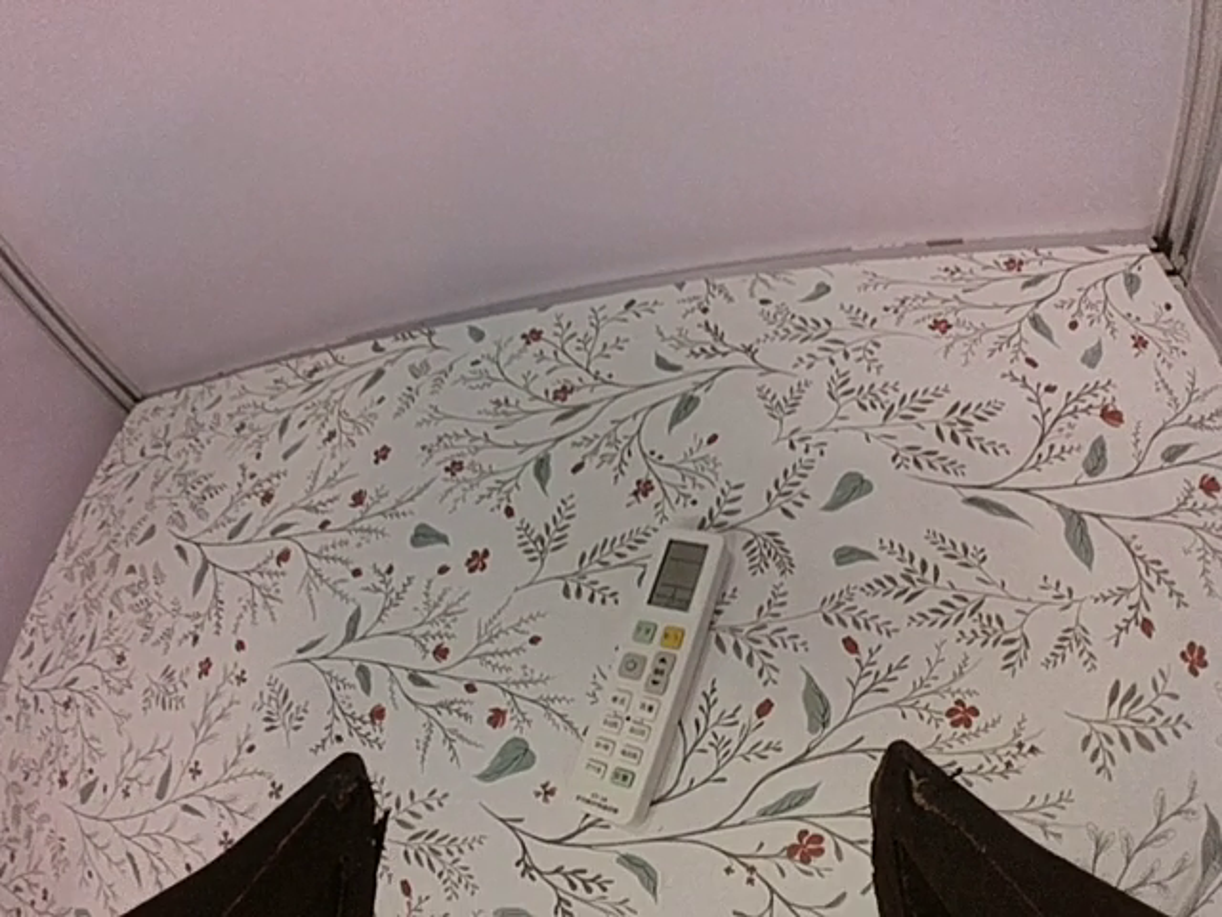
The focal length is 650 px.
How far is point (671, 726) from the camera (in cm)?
27.7
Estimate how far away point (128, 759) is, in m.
0.362
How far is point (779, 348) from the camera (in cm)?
41.3
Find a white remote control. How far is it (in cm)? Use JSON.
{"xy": [631, 736], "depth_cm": 27.2}
